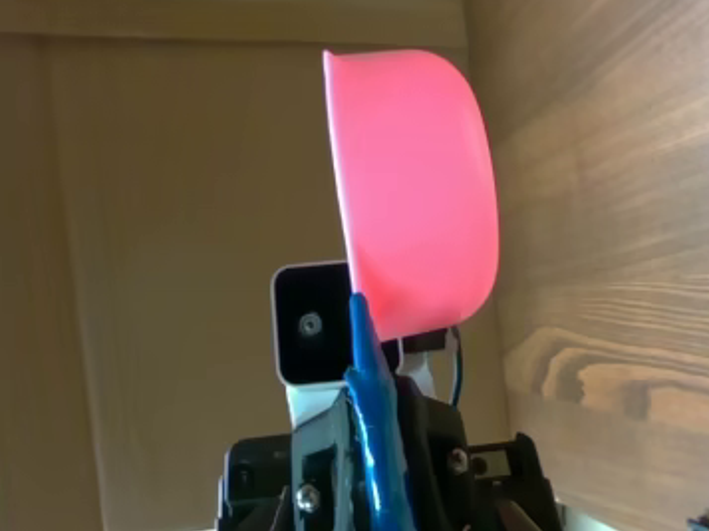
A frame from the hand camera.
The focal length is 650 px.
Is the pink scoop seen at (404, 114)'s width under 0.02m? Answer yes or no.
No.
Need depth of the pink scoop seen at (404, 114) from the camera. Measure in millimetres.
132mm.
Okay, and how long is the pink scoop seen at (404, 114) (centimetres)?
6.0cm.
